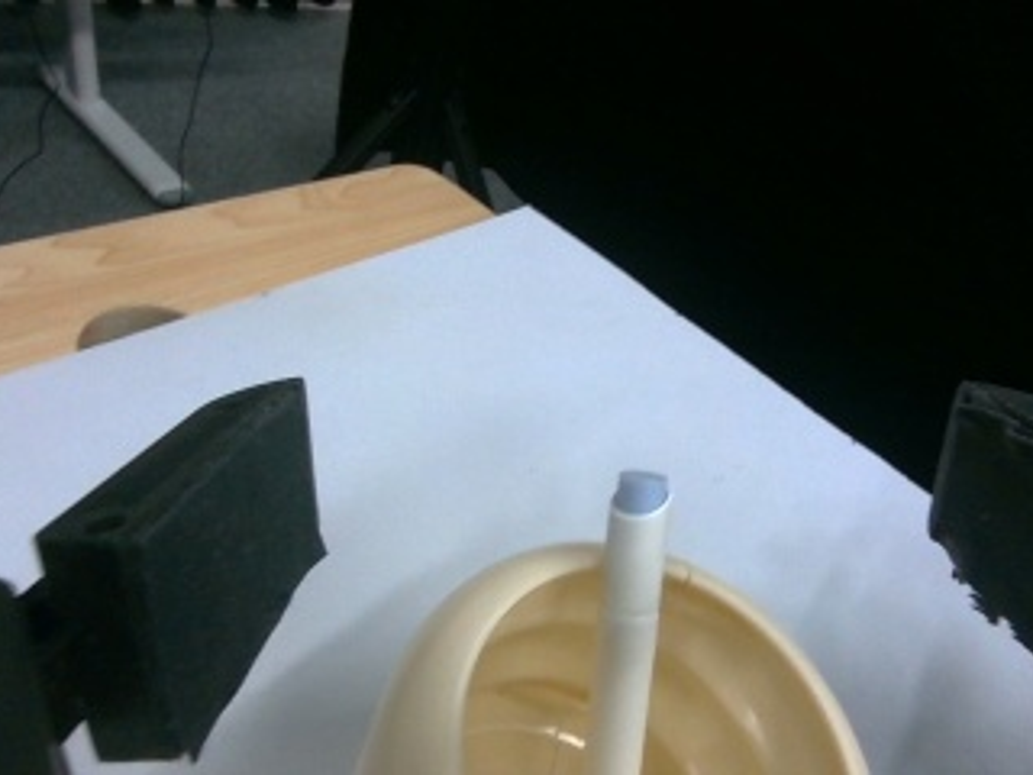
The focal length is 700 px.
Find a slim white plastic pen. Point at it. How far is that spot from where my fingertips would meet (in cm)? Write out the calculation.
Where the fingertips would meet: pixel (618, 435), depth ≈ 11.4 cm
Slim white plastic pen: pixel (637, 524), depth ≈ 14.2 cm
Ahead = object depth - fingertip depth = 14.2 - 11.4 = 2.8 cm
Right of the fingertips ≈ 0.6 cm
Down from the fingertips ≈ 2.0 cm
Distance = √(ahead² + right² + down²) = √(2.8² + 0.6² + 2.0²) = 3.5 cm
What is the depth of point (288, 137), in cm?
168.3
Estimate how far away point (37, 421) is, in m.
0.241
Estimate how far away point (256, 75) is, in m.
1.855
